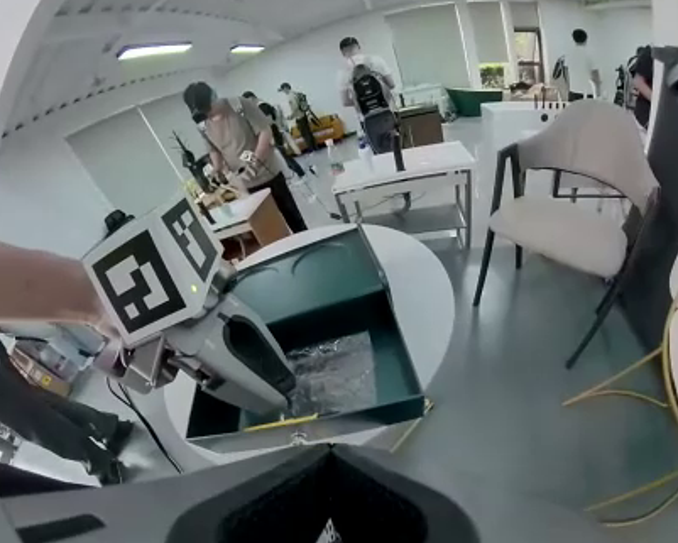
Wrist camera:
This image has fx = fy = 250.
The estimated depth of the spot at pixel 132,455 from the camera is 99 cm.
Depth-wise, of the spot at pixel 131,361 and the spot at pixel 475,300, the nearer is the spot at pixel 131,361.
Measured point to point, the spot at pixel 232,247 and the spot at pixel 131,361 are 196 cm apart.
Measured from the camera, the spot at pixel 479,335 is 100 cm away.
Relative to the camera, the spot at pixel 232,247 sits at a depth of 197 cm.
The range from the camera to the spot at pixel 183,264 is 15 cm.
The distance from the camera to the spot at pixel 437,246 comes out to 158 cm.
Going straight from the spot at pixel 132,455 to the spot at pixel 437,246 covers 228 cm.
